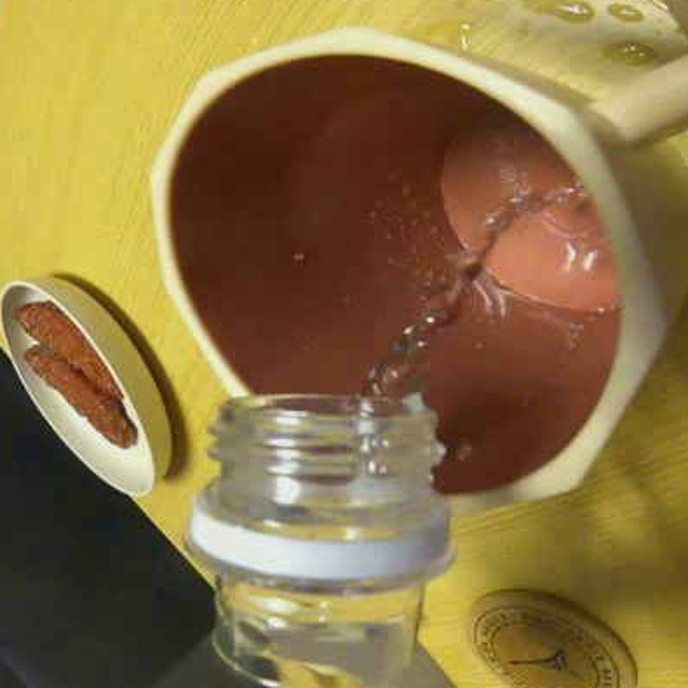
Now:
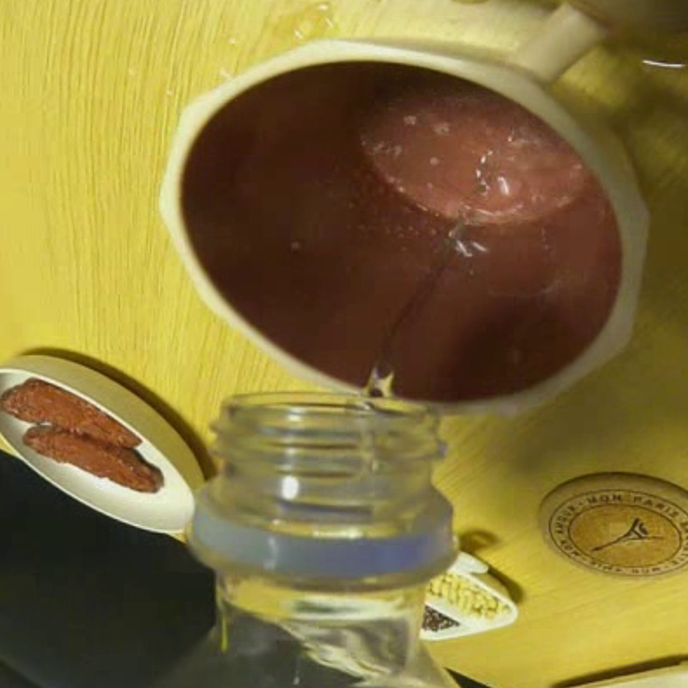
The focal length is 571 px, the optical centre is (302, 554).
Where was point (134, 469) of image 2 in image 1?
[113, 420]
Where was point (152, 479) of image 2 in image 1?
[126, 435]
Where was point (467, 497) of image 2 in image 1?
hidden
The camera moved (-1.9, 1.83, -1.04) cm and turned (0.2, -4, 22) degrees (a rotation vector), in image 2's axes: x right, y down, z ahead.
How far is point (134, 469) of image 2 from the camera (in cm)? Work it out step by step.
Match in image 1: (113, 420)
Lens distortion: too large to triangulate
Estimated depth ≈ 42.0 cm
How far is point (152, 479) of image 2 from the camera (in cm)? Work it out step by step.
Match in image 1: (126, 435)
Lens distortion: too large to triangulate
Estimated depth ≈ 42.6 cm
